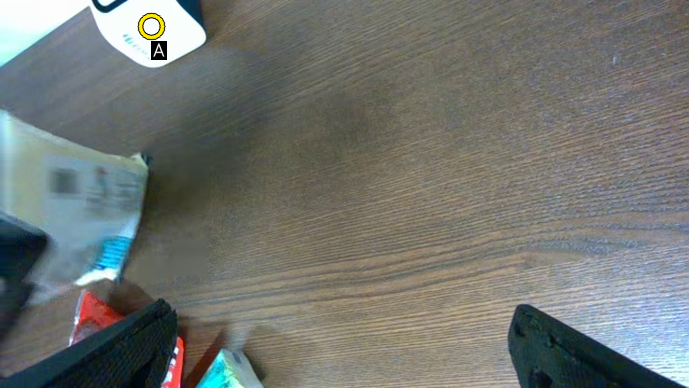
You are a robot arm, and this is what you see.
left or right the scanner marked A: left
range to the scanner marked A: 32.4 cm
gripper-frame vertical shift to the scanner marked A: up: 7.8 cm
